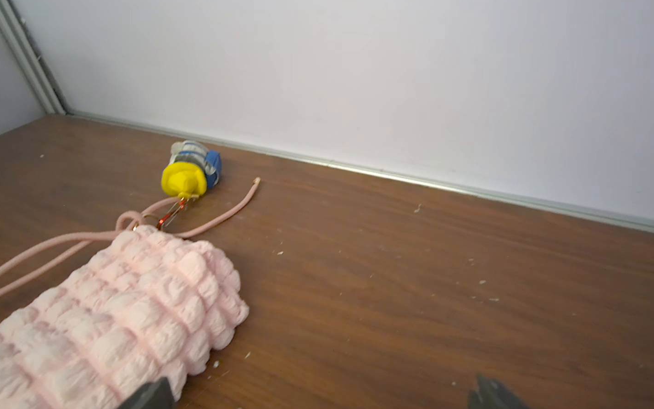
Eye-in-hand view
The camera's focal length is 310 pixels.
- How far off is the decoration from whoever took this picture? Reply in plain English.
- 440 mm or so.
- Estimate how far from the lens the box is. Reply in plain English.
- I can't see the box here.
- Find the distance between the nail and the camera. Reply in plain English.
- No nail in view, so I can't say.
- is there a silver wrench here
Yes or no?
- no
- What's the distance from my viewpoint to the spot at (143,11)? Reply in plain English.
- It's about 512 mm away.
